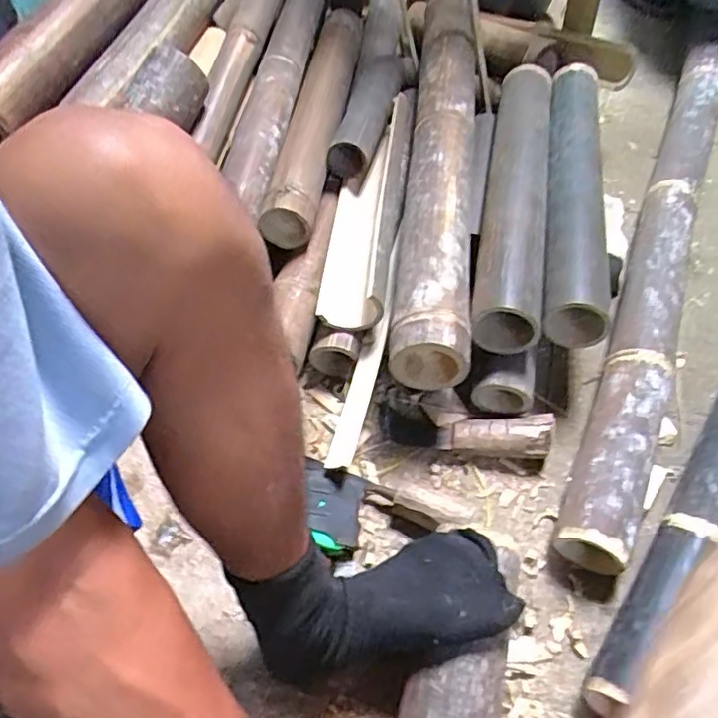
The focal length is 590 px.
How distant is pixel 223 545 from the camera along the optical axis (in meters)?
0.43

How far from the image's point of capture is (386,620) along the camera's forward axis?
1.581ft

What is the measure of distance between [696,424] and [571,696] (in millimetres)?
344

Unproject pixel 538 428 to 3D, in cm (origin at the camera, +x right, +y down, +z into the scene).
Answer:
(19.6, 7.6, 64.7)

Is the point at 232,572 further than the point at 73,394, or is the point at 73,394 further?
the point at 232,572

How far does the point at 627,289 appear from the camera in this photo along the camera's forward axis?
2.559 feet

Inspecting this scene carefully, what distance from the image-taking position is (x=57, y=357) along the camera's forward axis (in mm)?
262

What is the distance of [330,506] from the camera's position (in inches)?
23.52

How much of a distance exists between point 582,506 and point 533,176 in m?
0.42

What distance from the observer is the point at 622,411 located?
24.70 inches

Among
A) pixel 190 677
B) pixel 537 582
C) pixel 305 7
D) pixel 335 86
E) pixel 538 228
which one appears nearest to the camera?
pixel 190 677

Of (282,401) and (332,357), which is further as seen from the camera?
(332,357)

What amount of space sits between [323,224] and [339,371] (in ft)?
0.74

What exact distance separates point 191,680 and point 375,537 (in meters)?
0.32

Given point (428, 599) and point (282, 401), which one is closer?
point (282, 401)

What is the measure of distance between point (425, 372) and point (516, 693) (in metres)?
0.31

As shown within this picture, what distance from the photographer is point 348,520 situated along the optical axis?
0.59 meters

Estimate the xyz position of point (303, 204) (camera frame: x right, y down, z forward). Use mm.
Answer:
(-69, -194, 747)

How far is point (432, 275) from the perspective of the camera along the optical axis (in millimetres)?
644

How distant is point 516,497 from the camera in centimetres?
64.4

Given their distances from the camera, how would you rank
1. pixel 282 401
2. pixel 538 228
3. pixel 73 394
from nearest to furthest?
pixel 73 394
pixel 282 401
pixel 538 228

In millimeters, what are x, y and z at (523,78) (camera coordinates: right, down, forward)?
(248, -423, 897)

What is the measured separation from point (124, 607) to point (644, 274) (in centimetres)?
70.4
